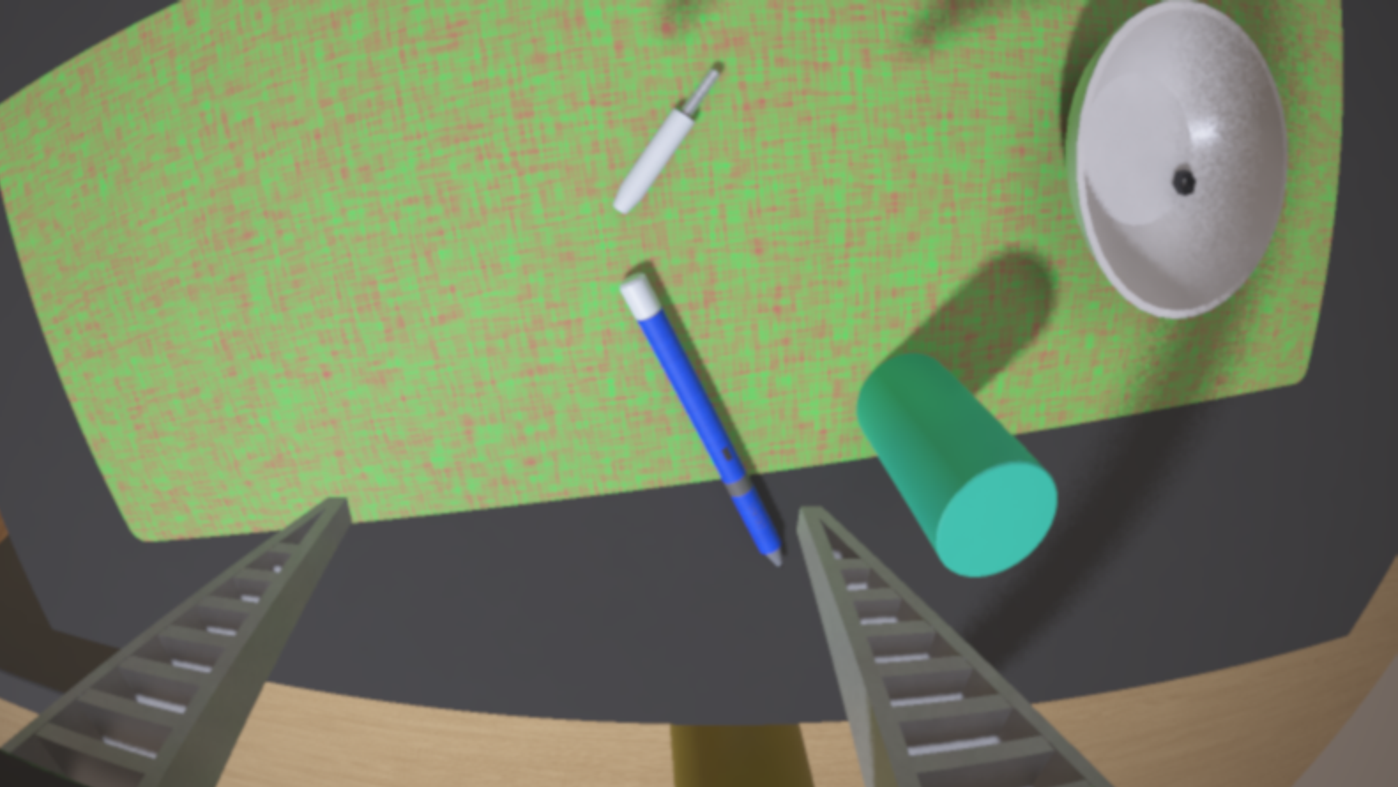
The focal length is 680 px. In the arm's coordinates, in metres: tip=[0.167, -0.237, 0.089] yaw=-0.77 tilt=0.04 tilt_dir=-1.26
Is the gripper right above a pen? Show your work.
Pen: at (700, 412)
Going straight down, the gripper lands at: (597, 270)
Error right in the picture ≈ 0.037 m
Error up in the picture ≈ -0.049 m
Picture right, in the arm's axes = (cos(yaw), sin(yaw)) = (cos(-0.77), sin(-0.77)) = (0.718, -0.696)
Picture up, in the arm's axes = (-sin(yaw), cos(yaw)) = (0.696, 0.718)
Move = error right * picture right + error up * picture up = 0.037 * (0.718, -0.696) + (-0.049) * (0.696, 0.718) = (-0.008, -0.061) m
Goal = tip + move = (0.167, -0.237) + (-0.008, -0.061) = (0.159, -0.298) m
Length of the move = sqrt((-0.008)^2 + (-0.061)^2) = 0.062 m
Lined up (within 0.02 m)? 0.062 >= 0.02, so no
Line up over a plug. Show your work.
Plug: at (661, 147)
Going straight down, the gripper lands at: (597, 270)
Error right in the picture ≈ 0.021 m
Error up in the picture ≈ 0.043 m
Picture right, in the arm's axes = (cos(yaw), sin(yaw)) = (cos(-0.77), sin(-0.77)) = (0.718, -0.696)
Picture up, in the arm's axes = (-sin(yaw), cos(yaw)) = (0.696, 0.718)
Move = error right * picture right + error up * picture up = 0.021 * (0.718, -0.696) + 0.043 * (0.696, 0.718) = (0.045, 0.016) m
Goal = tip + move = (0.167, -0.237) + (0.045, 0.016) = (0.212, -0.221) m
Length of the move = sqrt(0.045^2 + 0.016^2) = 0.048 m
Lined up before moving (within 0.02 m)? 0.048 >= 0.02, so no
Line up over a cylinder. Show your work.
Cylinder: at (955, 466)
Going straight down, the gripper lands at: (597, 270)
Error right in the picture ≈ 0.103 m
Error up in the picture ≈ -0.035 m
Picture right, in the arm's axes = (cos(yaw), sin(yaw)) = (cos(-0.77), sin(-0.77)) = (0.718, -0.696)
Picture up, in the arm's axes = (-sin(yaw), cos(yaw)) = (0.696, 0.718)
Move = error right * picture right + error up * picture up = 0.103 * (0.718, -0.696) + (-0.035) * (0.696, 0.718) = (0.050, -0.097) m
Goal = tip + move = (0.167, -0.237) + (0.050, -0.097) = (0.217, -0.334) m
Length of the move = sqrt(0.050^2 + (-0.097)^2) = 0.109 m
Lined up before moving (within 0.02 m)? 0.109 >= 0.02, so no
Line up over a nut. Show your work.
Nut: at (1188, 184)
Going straight down, the gripper lands at: (597, 270)
Error right in the picture ≈ 0.237 m
Error up in the picture ≈ 0.054 m
Picture right, in the arm's axes = (cos(yaw), sin(yaw)) = (cos(-0.77), sin(-0.77)) = (0.718, -0.696)
Picture up, in the arm's axes = (-sin(yaw), cos(yaw)) = (0.696, 0.718)
Move = error right * picture right + error up * picture up = 0.237 * (0.718, -0.696) + 0.054 * (0.696, 0.718) = (0.208, -0.126) m
Goal = tip + move = (0.167, -0.237) + (0.208, -0.126) = (0.375, -0.363) m
Length of the move = sqrt(0.208^2 + (-0.126)^2) = 0.243 m
Lined up before moving (within 0.02 m)? 0.243 >= 0.02, so no
